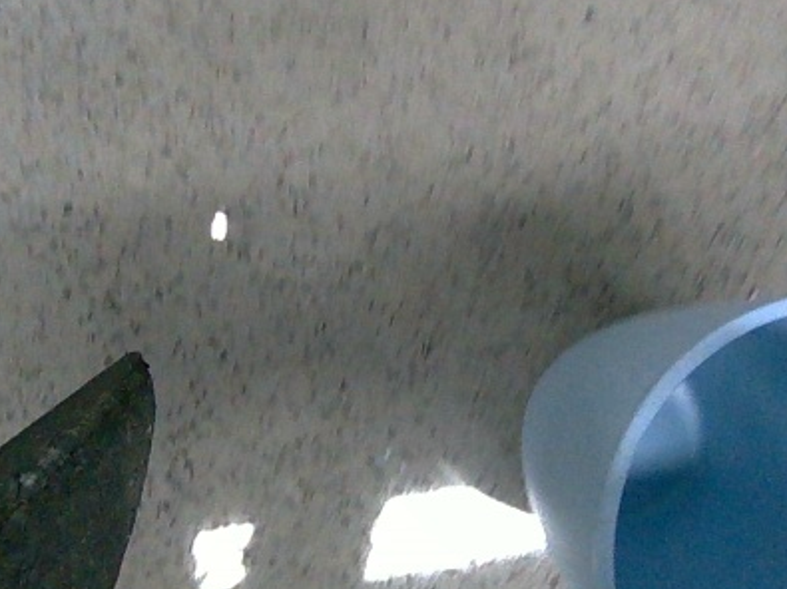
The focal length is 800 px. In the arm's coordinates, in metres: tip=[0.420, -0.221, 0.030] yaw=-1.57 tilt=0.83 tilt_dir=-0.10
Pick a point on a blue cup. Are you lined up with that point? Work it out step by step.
Blue cup: pixel (682, 490)
Going straight down, the gripper lands at: (380, 451)
Error right in the picture: about 0.080 m
Error up in the picture: about -0.010 m
Picture right, in the arm's axes = (cos(yaw), sin(yaw)) = (cos(-1.57), sin(-1.57)) = (0.001, -1.000)
Picture up, in the arm's axes = (-sin(yaw), cos(yaw)) = (1.000, 0.001)
Move = error right * picture right + error up * picture up = 0.080 * (0.001, -1.000) + (-0.010) * (1.000, 0.001) = (-0.010, -0.080) m
Goal = tip + move = (0.420, -0.221) + (-0.010, -0.080) = (0.410, -0.301) m
Length of the move = sqrt((-0.010)^2 + (-0.080)^2) = 0.081 m
Lined up (within 0.02 m)? 0.081 >= 0.02, so no
